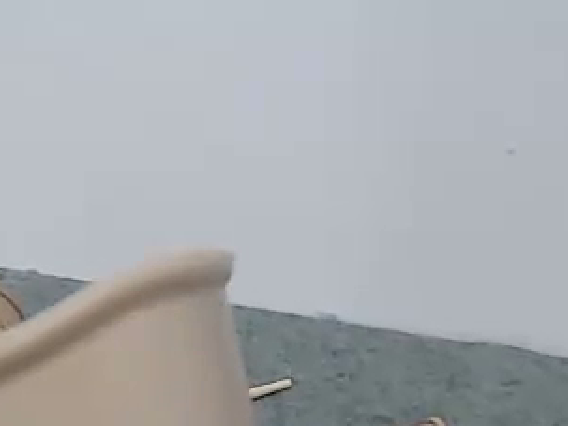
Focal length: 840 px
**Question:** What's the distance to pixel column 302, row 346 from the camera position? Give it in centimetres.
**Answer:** Roughly 54.5 centimetres from the viewpoint.

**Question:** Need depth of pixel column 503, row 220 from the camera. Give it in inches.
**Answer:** It's 20.8 inches away.

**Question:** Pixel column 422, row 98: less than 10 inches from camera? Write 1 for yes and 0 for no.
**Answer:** 0

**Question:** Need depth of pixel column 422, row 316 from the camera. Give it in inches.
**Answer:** About 22.1 inches.

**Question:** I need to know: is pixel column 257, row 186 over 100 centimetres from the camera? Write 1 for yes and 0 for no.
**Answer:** 0

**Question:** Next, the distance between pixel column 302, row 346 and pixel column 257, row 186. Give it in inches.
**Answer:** I'd say 4.2 inches.

